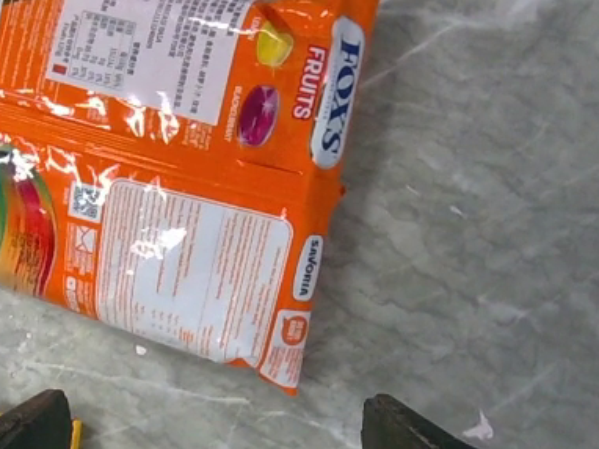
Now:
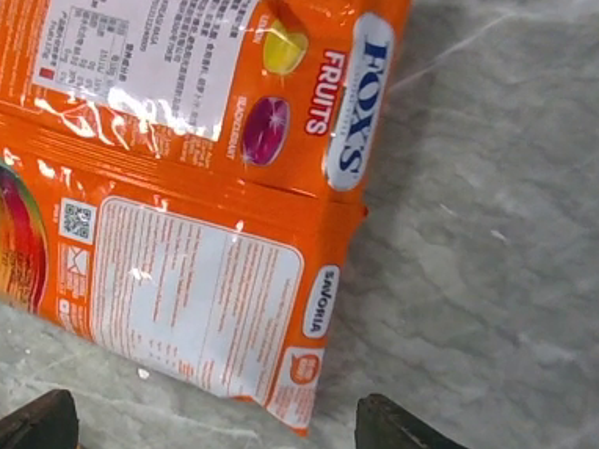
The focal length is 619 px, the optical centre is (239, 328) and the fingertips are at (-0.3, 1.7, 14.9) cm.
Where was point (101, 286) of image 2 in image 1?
[107, 262]
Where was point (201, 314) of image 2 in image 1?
[200, 283]
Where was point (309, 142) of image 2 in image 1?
[296, 125]
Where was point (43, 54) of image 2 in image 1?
[56, 52]
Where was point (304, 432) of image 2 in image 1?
[294, 392]
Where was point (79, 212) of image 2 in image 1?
[88, 194]
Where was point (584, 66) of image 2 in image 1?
[519, 66]
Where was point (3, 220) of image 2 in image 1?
[14, 204]
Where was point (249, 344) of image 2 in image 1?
[244, 309]
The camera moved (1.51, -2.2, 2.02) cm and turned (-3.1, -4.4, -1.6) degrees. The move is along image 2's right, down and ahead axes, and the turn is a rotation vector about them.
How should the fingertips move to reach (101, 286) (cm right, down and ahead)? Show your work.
Match in image 1: (107, 262)
Lens distortion: small
Corrected for the turn = (107, 262) rotated by (3.1, 4.4, 1.6) degrees = (158, 226)
Disparity in y = 226 - 286 = -60 px
Pixels from centre = 226 - 328 = -102 px
Depth = (focal length × move down - pixels from centre × move ahead) / disparity = (619 × (-2.2) - (-102) × 2.02) / (-60) = (-1361.8 - (-206.04)) / (-60) = -1155.76 / (-60) = 19.3 cm
Right of the camera = (x - centre x) × depth / focal length = (101 - 239) × 19.3 / 619 = -4.3 cm
Down from the camera = (y - centre y) × depth / focal length = (286 - 328) × 19.3 / 619 = -1.3 cm
From the fingertips = (right, down, depth) - fingertips = (-4.3, -1.3, 19.3) - (-0.3, 1.7, 14.9) = (-4.0, -3.0, 4.4) cm
Would closing now pinch that exact spot? no
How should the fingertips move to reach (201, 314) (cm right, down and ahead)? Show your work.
Match in image 1: (200, 283)
Lens distortion: small
Corrected for the turn = (200, 283) rotated by (3.1, 4.4, 1.6) degrees = (249, 249)
Disparity in y = 249 - 314 = -65 px
Pixels from centre = 249 - 328 = -79 px
Depth = (focal length × move down - pixels from centre × move ahead) / disparity = (619 × (-2.2) - (-79) × 2.02) / (-65) = (-1361.8 - (-159.58)) / (-65) = -1202.22 / (-65) = 18.5 cm
Right of the camera = (x - centre x) × depth / focal length = (201 - 239) × 18.5 / 619 = -1.1 cm
Down from the camera = (y - centre y) × depth / focal length = (314 - 328) × 18.5 / 619 = -0.4 cm
From the fingertips = (right, down, depth) - fingertips = (-1.1, -0.4, 18.5) - (-0.3, 1.7, 14.9) = (-0.8, -2.1, 3.6) cm
Would closing now pinch that exact spot? no
